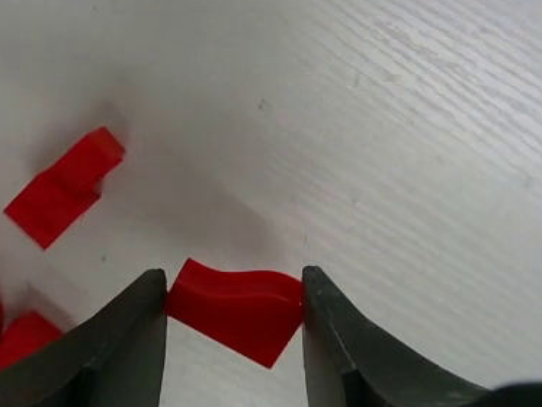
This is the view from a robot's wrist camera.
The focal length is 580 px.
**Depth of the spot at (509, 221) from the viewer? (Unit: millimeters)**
173 mm

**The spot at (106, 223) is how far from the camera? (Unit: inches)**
6.9 in

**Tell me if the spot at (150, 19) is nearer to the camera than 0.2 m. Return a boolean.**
true

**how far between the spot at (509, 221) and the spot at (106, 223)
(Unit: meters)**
0.122 m

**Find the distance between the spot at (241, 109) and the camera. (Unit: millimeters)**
165 mm

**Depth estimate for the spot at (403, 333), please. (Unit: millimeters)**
184 mm

